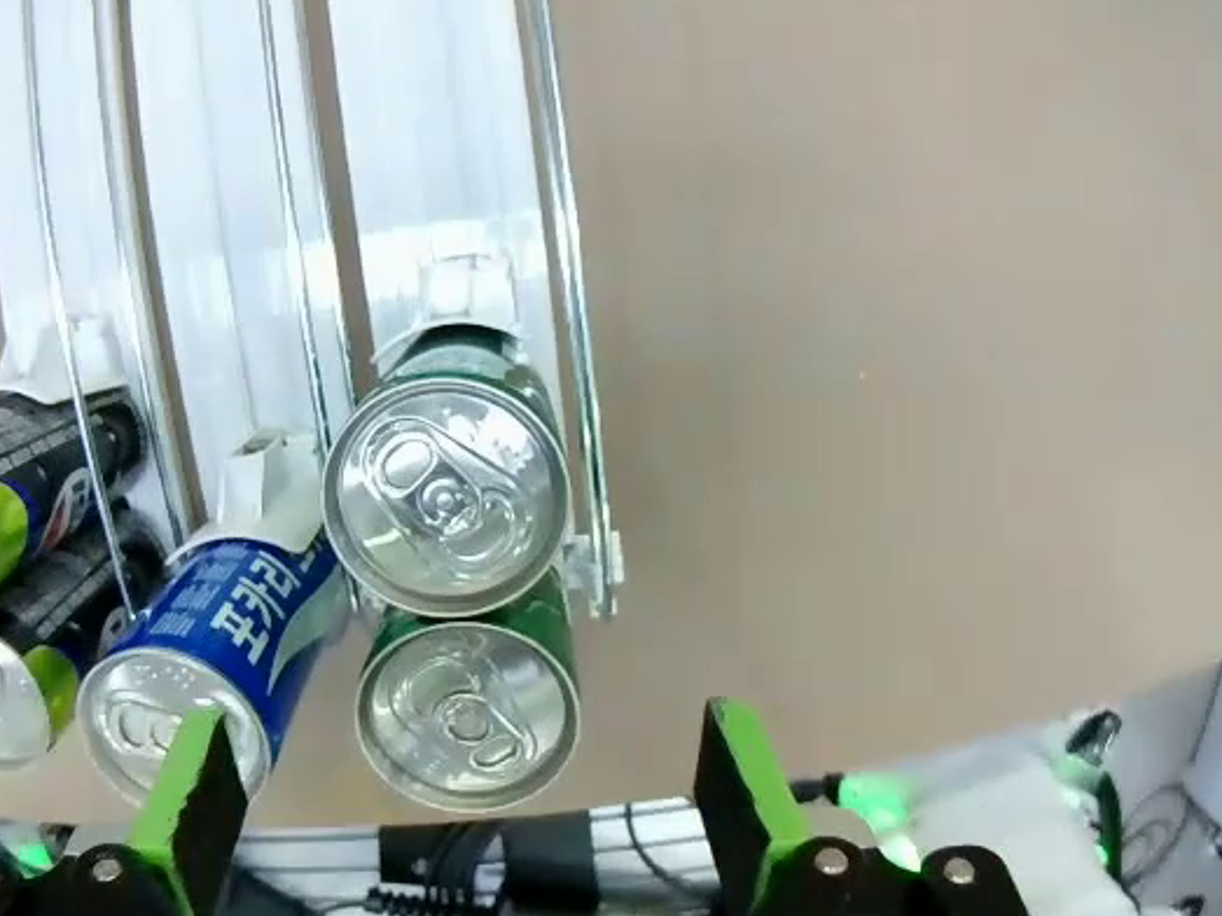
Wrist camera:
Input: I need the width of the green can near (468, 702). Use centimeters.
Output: 5
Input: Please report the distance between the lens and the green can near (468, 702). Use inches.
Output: 7
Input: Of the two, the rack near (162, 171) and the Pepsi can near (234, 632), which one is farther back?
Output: rack
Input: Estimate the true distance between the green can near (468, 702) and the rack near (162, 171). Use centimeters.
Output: 22
